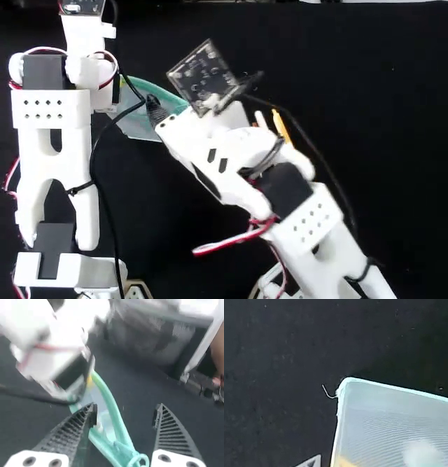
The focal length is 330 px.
The surface at (365, 351) and the surface at (236, 398) are 0.116 m apart.
The surface at (435, 335) lies at roughly 0.281 m from the camera.
Measured from the camera, the surface at (236, 398) is 0.283 m away.
The direct distance between the surface at (390, 329) and the surface at (248, 366) works out to 0.123 m.
Seen from the camera, the surface at (365, 351) lies at a depth of 0.280 m.
In the real scene, the surface at (435, 335) and the surface at (266, 332) are separated by 0.142 m, point to point.
The distance from the camera to the surface at (439, 388) is 0.278 m.
